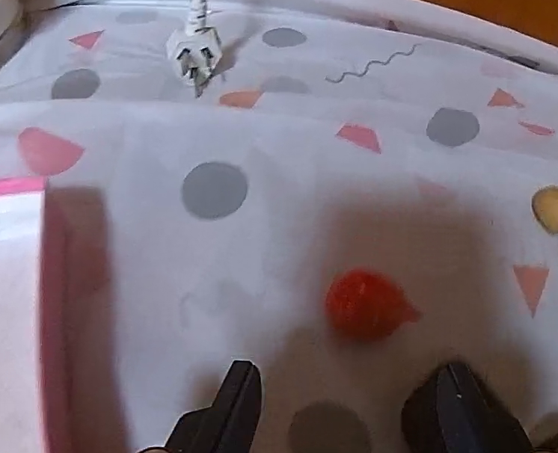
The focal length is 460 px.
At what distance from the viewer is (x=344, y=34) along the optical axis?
1.019 feet

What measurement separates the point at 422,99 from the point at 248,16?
0.144 meters

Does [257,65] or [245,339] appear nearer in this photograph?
[245,339]

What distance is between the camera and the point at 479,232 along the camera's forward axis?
0.220 m

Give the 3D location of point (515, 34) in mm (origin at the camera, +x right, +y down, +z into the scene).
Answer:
(191, -165, 323)

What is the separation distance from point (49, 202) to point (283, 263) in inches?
3.91

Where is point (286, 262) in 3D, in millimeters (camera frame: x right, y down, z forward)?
(3, 15, 191)

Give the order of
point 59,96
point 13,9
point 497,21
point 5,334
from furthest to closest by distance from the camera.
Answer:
point 497,21
point 13,9
point 59,96
point 5,334

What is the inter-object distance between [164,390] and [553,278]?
0.196m

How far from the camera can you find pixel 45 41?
0.282m

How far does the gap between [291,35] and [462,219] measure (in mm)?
179

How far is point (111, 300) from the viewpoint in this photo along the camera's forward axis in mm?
172

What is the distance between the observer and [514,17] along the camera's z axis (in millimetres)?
322

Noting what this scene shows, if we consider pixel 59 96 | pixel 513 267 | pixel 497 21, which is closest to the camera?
pixel 513 267

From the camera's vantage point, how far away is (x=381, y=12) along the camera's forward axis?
1.040 feet

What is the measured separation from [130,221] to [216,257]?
4.3 centimetres

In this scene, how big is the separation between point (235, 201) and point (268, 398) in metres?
0.089

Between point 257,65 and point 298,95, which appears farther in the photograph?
point 257,65

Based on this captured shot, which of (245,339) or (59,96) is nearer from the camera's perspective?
(245,339)

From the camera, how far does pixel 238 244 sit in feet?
0.633

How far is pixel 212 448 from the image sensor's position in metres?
0.079

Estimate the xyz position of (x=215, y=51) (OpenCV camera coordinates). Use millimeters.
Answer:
(-40, -103, 258)

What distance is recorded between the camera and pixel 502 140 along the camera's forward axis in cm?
24.6
